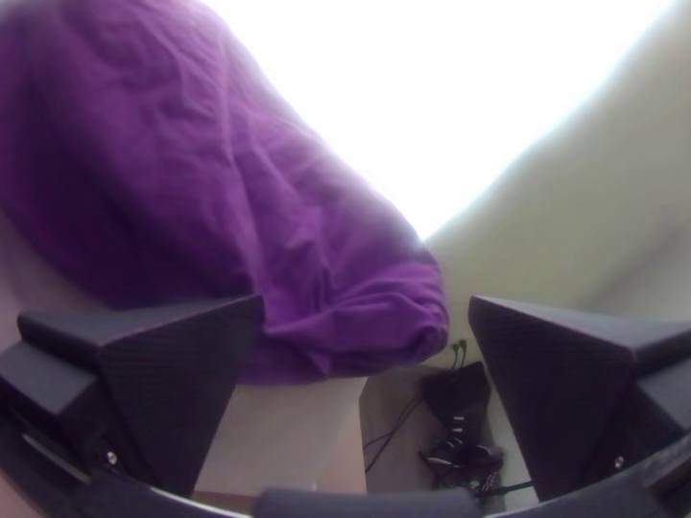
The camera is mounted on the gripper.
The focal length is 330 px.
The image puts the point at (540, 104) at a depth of 50.2 centimetres.
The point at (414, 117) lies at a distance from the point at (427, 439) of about 140.2 centimetres.
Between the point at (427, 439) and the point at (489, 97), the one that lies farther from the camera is the point at (427, 439).
